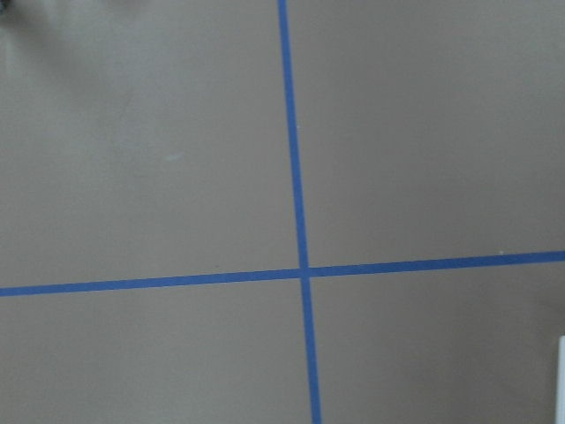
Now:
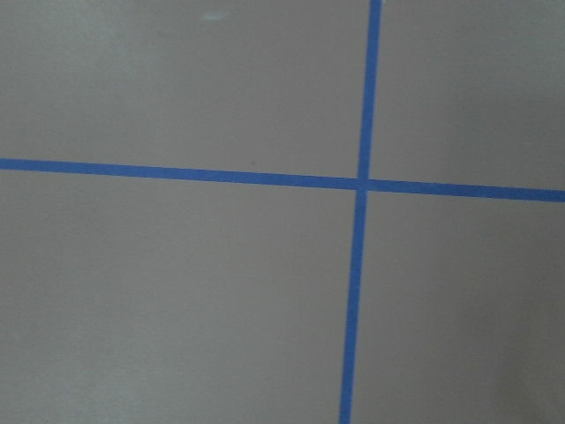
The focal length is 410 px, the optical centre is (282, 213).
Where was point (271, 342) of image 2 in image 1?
[292, 407]
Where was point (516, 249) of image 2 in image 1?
[506, 308]
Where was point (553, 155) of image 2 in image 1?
[529, 219]
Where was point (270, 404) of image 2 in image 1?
out of view
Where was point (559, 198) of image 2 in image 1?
[540, 258]
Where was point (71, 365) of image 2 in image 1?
out of view
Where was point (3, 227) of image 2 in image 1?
[69, 320]
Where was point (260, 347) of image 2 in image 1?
[283, 413]
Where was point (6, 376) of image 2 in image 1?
out of view
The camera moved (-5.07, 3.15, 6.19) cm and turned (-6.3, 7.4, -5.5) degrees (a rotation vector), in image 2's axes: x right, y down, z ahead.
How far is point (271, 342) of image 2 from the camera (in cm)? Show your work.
In image 1: (292, 407)
Lens distortion: small
Corrected for the turn = (292, 407) rotated by (6.3, -7.4, 5.5) degrees = (224, 353)
Shift in x = 224 - 271 = -47 px
Pixels from centre = 224 - 282 = -58 px
Depth = (focal length * move right - pixels from centre * move ahead) / shift = (410 * (-5.07) - (-58) * 6.19) / (-47) = (-2078.7 - (-359.02)) / (-47) = -1719.68 / (-47) = 36.6 cm
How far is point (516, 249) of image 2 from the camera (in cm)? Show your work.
In image 1: (506, 308)
Lens distortion: small
Corrected for the turn = (506, 308) rotated by (6.3, -7.4, 5.5) degrees = (431, 274)
Shift in x = 431 - 516 = -85 px
Pixels from centre = 431 - 282 = 149 px
Depth = (focal length * move right - pixels from centre * move ahead) / shift = (410 * (-5.07) - 149 * 6.19) / (-85) = (-2078.7 - 922.31) / (-85) = -3001.01 / (-85) = 35.3 cm
